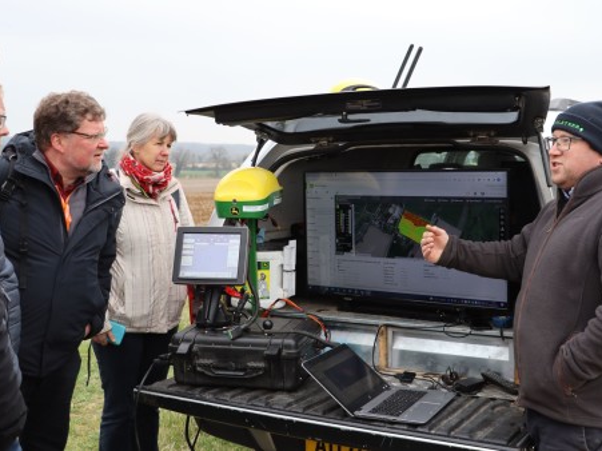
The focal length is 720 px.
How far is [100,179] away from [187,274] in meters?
0.61

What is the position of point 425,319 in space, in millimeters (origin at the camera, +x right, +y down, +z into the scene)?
(616, 467, 3551)

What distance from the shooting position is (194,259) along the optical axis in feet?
11.0

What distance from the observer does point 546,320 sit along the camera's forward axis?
249 centimetres

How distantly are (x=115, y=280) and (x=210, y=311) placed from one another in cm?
69

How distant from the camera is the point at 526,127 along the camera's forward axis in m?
3.02

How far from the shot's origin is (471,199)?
11.2 feet

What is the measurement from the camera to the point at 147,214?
3.81 m

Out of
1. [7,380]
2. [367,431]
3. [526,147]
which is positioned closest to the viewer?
[7,380]

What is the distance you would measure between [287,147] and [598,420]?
7.05 ft

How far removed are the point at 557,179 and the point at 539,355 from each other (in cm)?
67

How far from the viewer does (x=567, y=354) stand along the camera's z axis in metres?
2.37

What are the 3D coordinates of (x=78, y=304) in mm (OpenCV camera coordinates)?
(-974, 347, 3153)

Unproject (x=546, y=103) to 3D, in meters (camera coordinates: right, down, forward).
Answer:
(0.97, -0.48, 2.81)

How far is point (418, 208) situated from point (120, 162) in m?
1.60

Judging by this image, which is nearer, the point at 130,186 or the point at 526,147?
the point at 526,147

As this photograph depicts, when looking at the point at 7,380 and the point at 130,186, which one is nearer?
the point at 7,380

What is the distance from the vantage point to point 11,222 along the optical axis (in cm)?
307

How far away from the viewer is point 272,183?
3659mm

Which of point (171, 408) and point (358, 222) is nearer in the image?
point (171, 408)

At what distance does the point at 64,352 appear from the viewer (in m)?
3.16

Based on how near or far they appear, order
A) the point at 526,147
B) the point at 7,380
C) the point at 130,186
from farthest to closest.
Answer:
the point at 130,186, the point at 526,147, the point at 7,380

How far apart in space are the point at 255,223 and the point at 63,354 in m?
1.11
